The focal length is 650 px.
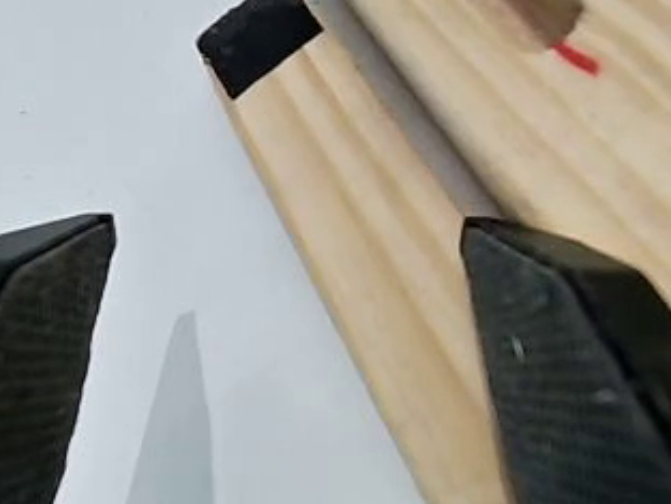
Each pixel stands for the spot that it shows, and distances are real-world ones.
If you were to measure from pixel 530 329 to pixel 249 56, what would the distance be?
74mm

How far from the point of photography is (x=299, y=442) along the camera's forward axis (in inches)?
4.44

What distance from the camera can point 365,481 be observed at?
107mm

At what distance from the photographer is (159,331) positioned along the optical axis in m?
0.129

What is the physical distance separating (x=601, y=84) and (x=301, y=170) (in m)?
0.049

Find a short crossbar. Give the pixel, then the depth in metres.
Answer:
(346, 243), 0.107 metres

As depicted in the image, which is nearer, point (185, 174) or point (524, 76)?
point (524, 76)

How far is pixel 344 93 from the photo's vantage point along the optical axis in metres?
0.114

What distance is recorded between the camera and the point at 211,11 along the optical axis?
15.2cm

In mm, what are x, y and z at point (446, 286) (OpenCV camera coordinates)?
(17, 5, 101)

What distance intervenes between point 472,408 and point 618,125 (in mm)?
44

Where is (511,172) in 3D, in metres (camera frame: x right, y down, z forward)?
(0.025, -0.012, 0.096)

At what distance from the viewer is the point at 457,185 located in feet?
0.347

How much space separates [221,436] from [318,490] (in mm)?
20

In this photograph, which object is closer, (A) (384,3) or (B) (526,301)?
(B) (526,301)

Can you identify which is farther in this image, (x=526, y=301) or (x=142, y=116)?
(x=142, y=116)

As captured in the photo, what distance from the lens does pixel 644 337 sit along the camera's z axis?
0.067 m

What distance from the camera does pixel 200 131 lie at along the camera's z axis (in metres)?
0.141
